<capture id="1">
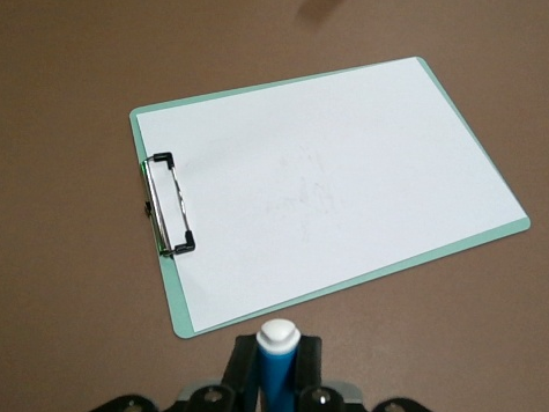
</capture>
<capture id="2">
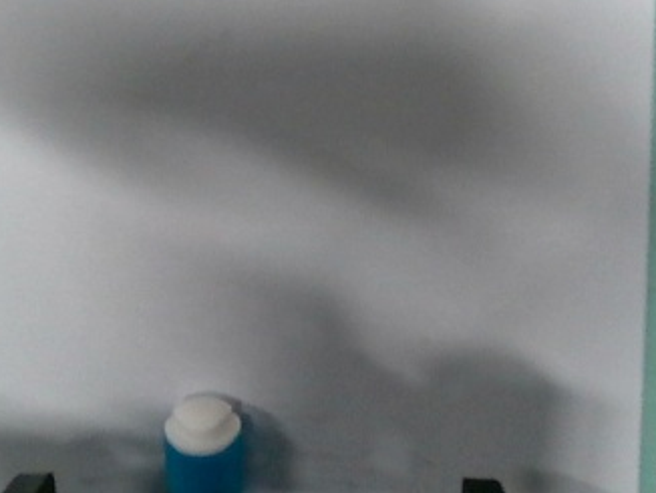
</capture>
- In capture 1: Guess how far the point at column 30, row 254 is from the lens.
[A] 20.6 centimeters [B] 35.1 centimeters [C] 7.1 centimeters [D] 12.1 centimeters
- B
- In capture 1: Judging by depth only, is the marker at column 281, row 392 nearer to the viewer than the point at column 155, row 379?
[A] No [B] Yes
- B
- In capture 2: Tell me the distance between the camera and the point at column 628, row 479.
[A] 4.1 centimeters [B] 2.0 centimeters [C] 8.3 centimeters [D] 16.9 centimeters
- D
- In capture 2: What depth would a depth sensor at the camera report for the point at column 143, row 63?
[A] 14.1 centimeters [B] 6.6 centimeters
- A
